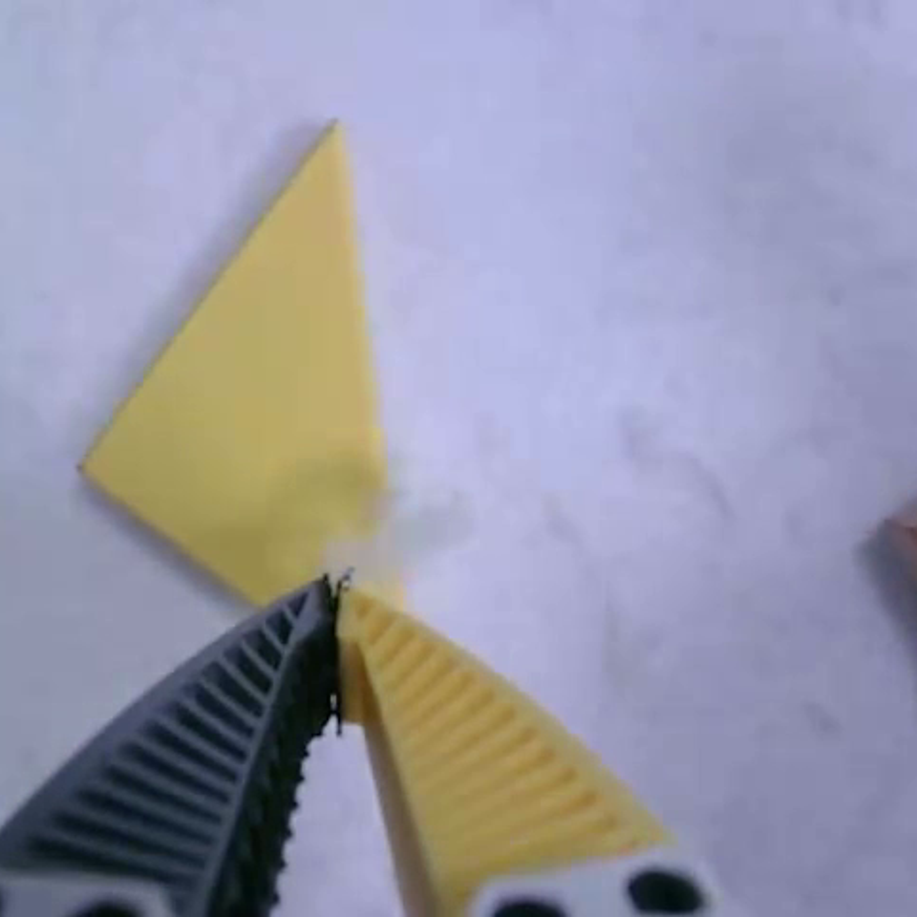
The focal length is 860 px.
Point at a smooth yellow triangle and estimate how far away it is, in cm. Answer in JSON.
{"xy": [241, 449], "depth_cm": 13.9}
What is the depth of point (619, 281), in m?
0.14
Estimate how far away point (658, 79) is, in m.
0.14
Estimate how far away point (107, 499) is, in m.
0.15
